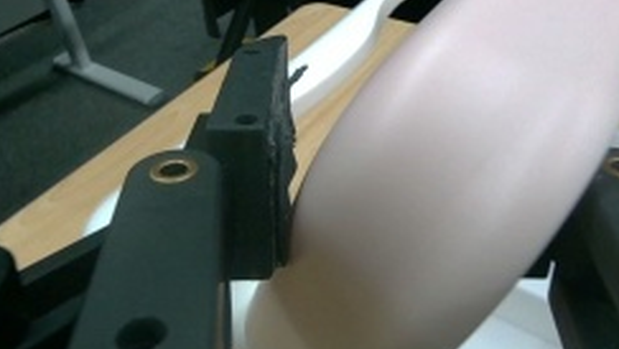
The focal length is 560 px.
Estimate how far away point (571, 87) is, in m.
0.073
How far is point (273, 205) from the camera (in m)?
0.084
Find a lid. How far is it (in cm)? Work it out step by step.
Location: (503, 75)
Endpoints: (408, 39), (592, 177)
Size in the image = √((592 - 408)² + (177 - 39)²) = 230 px
Actual size ≈ 3.1 cm
Depth = focal length × actual size / size in the image = 560 × 3.1 / 230 = 7.5 cm
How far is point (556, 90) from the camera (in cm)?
7.3
